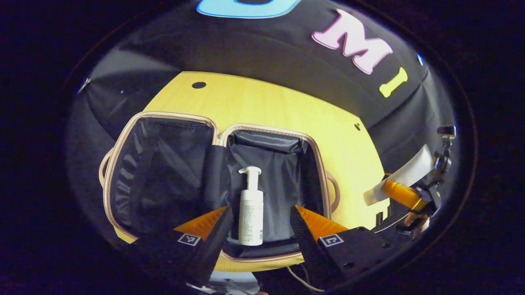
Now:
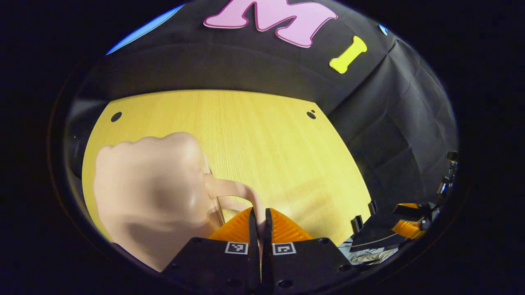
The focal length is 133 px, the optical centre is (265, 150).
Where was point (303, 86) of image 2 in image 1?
[356, 102]
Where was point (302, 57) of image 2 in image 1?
[363, 80]
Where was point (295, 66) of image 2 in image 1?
[355, 87]
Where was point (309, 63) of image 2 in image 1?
[366, 85]
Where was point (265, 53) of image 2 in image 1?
[338, 73]
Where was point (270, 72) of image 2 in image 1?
[336, 87]
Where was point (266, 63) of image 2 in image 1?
[336, 80]
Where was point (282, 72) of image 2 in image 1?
[345, 89]
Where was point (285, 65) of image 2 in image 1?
[349, 84]
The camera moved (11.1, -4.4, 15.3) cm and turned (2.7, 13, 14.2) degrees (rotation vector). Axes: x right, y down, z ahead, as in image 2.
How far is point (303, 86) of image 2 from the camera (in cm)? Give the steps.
Match in image 1: (356, 102)
Lens distortion: too large to triangulate
Depth ≈ 53.6 cm
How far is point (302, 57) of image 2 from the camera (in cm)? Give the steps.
Match in image 1: (363, 80)
Lens distortion: too large to triangulate
Depth ≈ 35.6 cm
